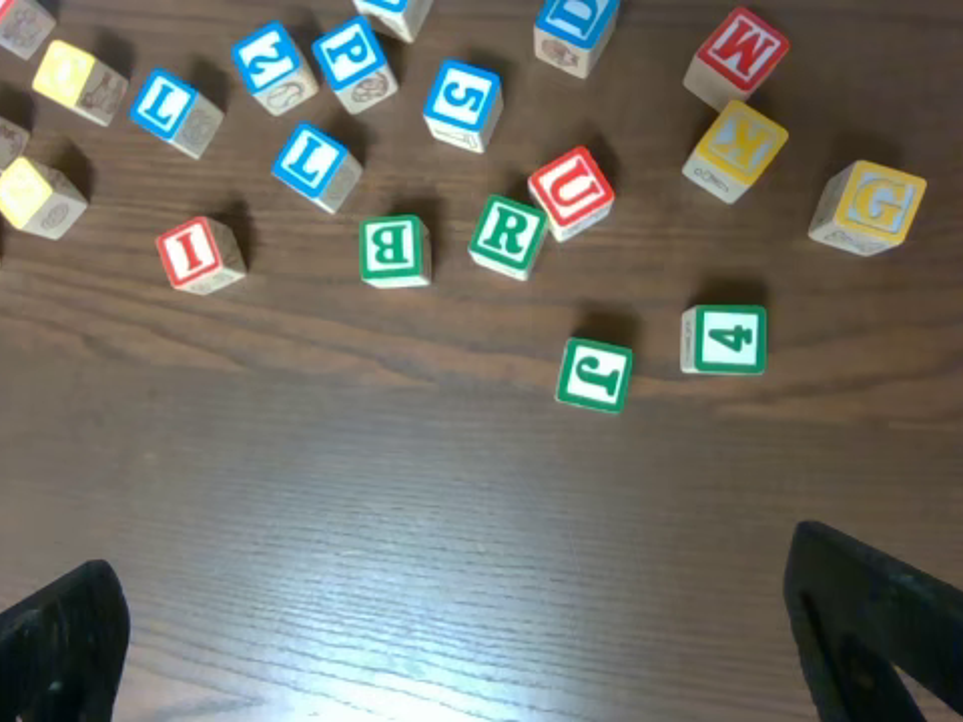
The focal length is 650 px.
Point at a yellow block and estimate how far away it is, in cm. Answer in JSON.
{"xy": [745, 139], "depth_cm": 29.0}
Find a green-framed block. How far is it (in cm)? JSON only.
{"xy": [596, 364], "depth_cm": 29.8}
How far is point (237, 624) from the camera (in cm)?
35.6
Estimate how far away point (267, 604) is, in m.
0.353
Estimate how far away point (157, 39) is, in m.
0.376
